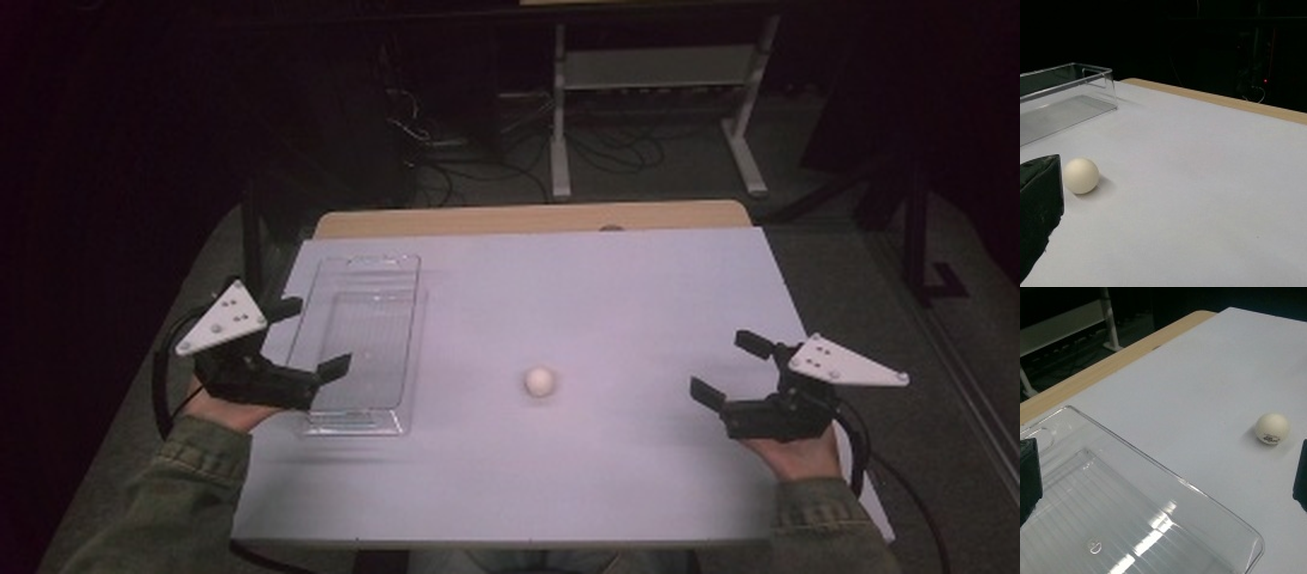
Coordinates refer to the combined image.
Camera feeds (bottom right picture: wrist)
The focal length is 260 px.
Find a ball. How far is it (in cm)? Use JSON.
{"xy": [1272, 428], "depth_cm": 31.1}
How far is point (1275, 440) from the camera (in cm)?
31.7
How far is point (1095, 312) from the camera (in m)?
1.892
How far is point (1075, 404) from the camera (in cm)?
44.9
